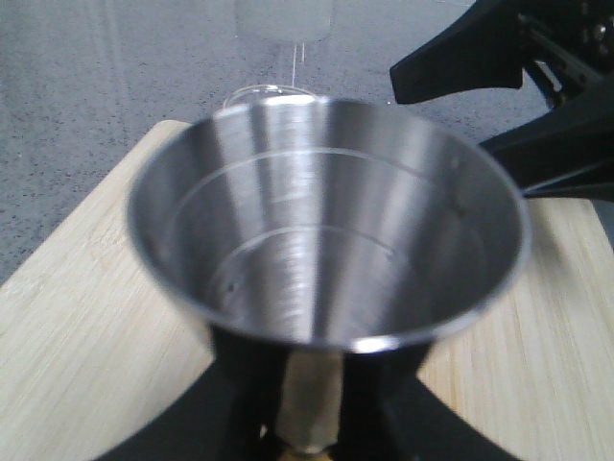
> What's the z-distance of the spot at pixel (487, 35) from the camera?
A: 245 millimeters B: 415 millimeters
A
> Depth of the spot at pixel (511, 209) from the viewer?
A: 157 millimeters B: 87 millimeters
B
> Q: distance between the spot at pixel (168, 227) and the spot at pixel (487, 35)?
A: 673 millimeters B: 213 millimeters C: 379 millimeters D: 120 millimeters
B
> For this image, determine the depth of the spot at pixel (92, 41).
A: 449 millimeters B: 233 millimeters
A
